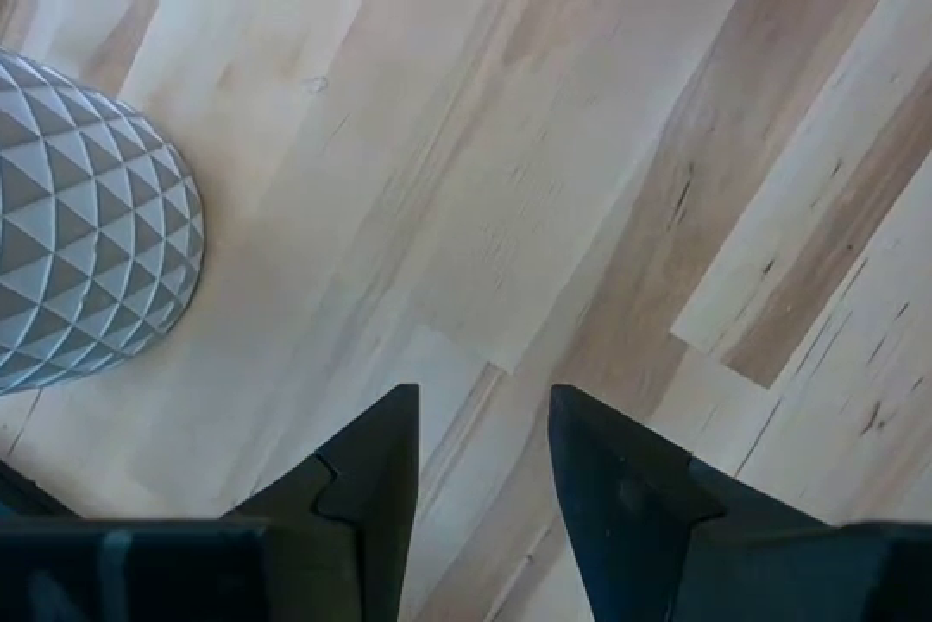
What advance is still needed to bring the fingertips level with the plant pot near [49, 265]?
0.069m

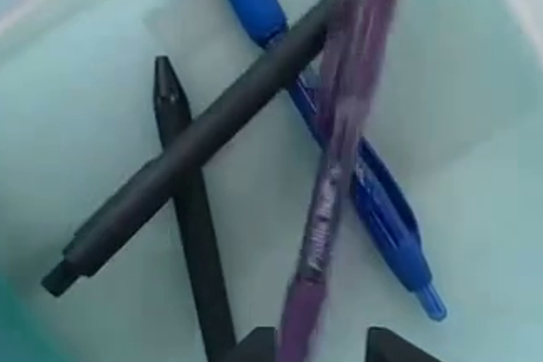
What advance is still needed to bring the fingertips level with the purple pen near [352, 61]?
0.048m

